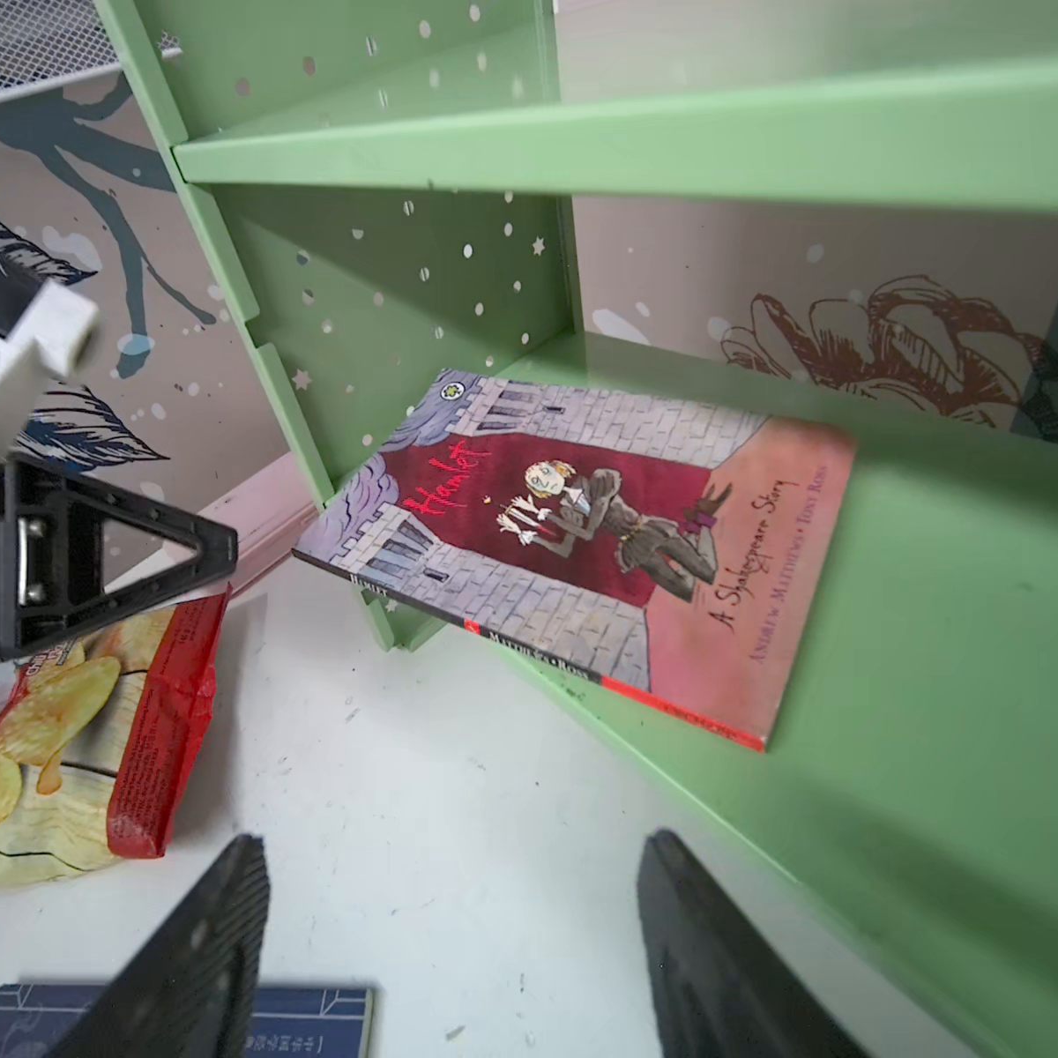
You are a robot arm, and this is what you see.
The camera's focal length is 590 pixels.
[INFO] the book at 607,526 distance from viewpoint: 228 mm
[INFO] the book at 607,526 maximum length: 194 mm
